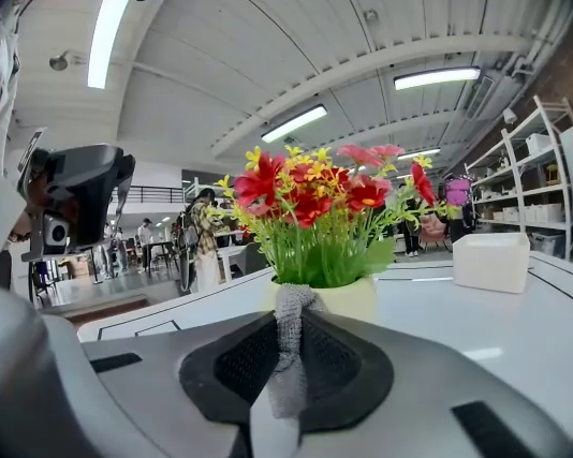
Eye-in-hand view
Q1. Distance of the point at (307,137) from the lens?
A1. Around 3.43 m

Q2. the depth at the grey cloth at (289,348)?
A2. Around 0.09 m

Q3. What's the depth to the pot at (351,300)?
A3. Around 0.11 m

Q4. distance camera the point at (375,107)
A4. Around 2.36 m

